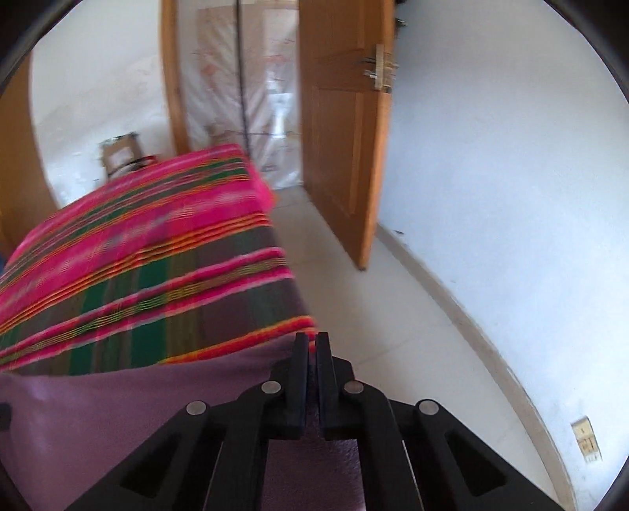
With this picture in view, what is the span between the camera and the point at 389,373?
31.41 inches

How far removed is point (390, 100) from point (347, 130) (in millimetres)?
299

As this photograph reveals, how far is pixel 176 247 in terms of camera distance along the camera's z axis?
21.6 centimetres

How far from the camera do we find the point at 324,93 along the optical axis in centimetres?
97.1

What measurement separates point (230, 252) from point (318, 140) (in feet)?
4.227

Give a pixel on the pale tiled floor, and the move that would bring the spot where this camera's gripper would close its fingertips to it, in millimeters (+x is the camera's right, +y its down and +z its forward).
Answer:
(374,315), offset (257, 127, 852)

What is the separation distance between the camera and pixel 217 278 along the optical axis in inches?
7.28

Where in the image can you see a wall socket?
[586, 438]

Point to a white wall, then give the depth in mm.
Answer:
[491, 177], 586 mm

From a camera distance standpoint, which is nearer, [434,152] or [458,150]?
[458,150]

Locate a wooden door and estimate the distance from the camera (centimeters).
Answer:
[342, 138], 95.4 centimeters

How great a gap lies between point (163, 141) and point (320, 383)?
58.28 inches

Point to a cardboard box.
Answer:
(122, 155)

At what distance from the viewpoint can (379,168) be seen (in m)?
0.798

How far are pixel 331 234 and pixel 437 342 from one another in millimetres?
823

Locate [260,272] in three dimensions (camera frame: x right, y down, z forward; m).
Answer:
(-0.042, -0.003, 0.190)

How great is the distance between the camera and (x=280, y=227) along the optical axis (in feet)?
4.737

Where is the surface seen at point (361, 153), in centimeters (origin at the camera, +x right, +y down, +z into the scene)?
(19.4, -48.0, 84.8)

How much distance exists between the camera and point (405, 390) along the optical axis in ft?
2.443

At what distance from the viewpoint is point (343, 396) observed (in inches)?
2.90

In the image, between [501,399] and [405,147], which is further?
[405,147]

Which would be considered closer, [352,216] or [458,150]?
[458,150]
